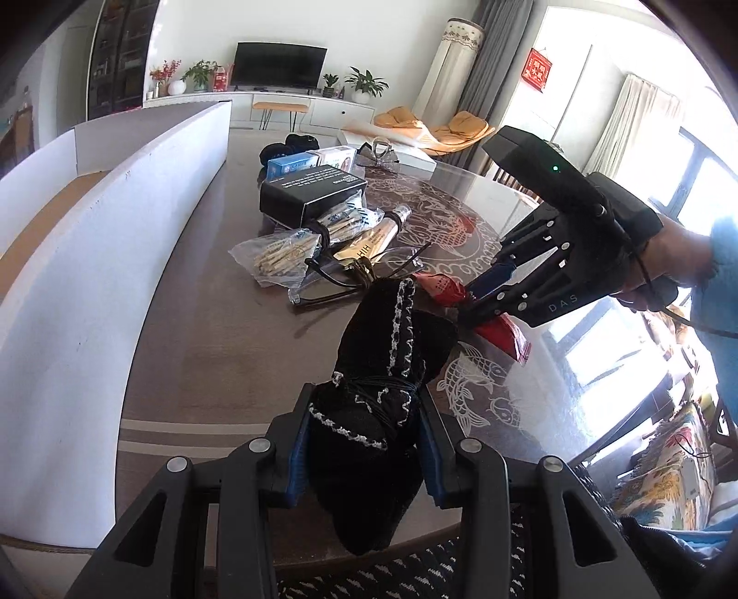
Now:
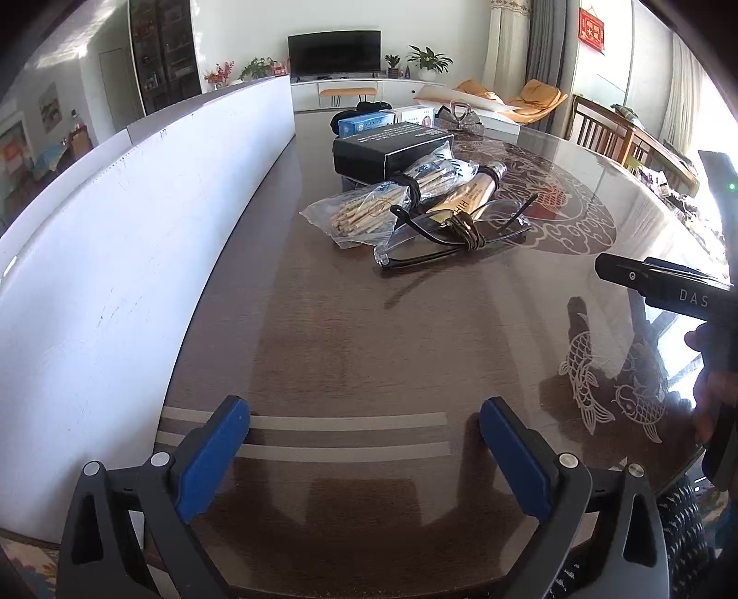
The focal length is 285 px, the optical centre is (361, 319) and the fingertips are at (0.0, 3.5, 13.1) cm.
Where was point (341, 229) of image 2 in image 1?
[261, 269]
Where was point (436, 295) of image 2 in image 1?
[336, 328]
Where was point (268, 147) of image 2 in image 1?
[202, 177]
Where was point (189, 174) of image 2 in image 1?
[142, 212]
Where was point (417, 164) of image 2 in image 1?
[330, 213]
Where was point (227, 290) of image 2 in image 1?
[164, 318]
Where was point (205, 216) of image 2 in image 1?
[148, 250]
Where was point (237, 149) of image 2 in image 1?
[178, 184]
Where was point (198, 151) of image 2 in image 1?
[150, 190]
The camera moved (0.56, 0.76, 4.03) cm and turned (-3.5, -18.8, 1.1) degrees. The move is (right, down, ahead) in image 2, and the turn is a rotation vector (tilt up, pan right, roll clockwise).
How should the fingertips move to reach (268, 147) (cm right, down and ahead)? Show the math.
Match in image 1: (202, 177)
Lens distortion: too large to triangulate
Depth: about 25.2 cm
Right of the camera: about -10.0 cm
Down from the camera: about -18.4 cm
Offset = (right, down, depth) - fingertips = (-10.0, -18.4, 25.2) - (0.0, 3.5, 13.1) = (-10.0, -21.9, 12.1) cm
Between the fingers? no
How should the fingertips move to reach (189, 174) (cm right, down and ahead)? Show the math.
Match in image 1: (142, 212)
Lens distortion: too large to triangulate
Depth: about 12.6 cm
Right of the camera: about -9.9 cm
Down from the camera: about -8.4 cm
Offset = (right, down, depth) - fingertips = (-9.9, -8.4, 12.6) - (0.0, 3.5, 13.1) = (-9.9, -11.9, -0.5) cm
Between the fingers? no
